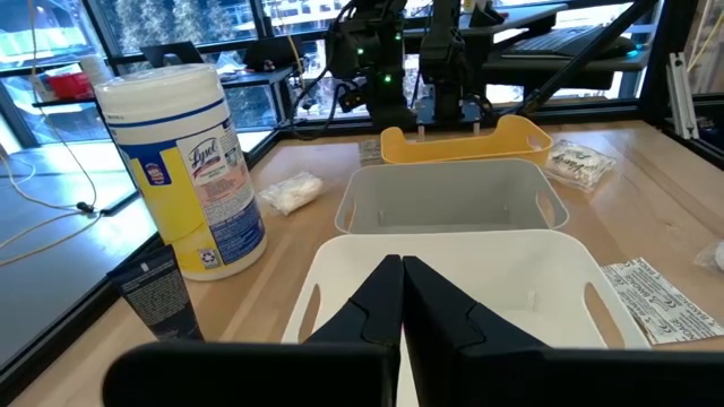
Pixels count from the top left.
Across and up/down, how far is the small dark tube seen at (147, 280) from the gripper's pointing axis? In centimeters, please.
Left by 17.6 centimeters / down by 9.1 centimeters
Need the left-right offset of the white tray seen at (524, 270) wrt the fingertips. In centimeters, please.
Right by 11.5 centimeters
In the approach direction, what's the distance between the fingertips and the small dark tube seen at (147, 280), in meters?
0.143 meters
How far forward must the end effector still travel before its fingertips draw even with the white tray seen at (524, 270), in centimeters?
15.9 centimeters
